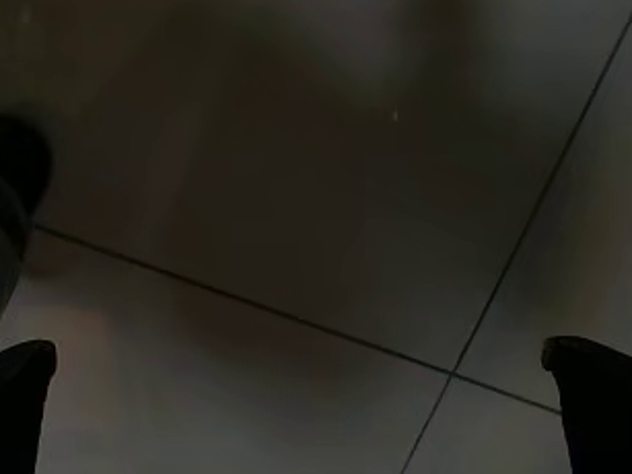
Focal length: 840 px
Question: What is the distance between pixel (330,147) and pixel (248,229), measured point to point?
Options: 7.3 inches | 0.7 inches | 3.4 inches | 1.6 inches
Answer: 3.4 inches

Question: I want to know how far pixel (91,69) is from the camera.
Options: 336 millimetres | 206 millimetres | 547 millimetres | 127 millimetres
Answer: 547 millimetres

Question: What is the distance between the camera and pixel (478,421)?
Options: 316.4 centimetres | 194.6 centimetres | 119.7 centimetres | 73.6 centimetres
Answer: 73.6 centimetres

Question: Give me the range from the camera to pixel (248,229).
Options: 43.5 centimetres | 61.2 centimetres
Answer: 61.2 centimetres

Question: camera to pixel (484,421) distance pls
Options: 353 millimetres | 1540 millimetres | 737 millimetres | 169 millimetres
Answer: 737 millimetres

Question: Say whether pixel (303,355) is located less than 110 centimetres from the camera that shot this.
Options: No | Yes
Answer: Yes

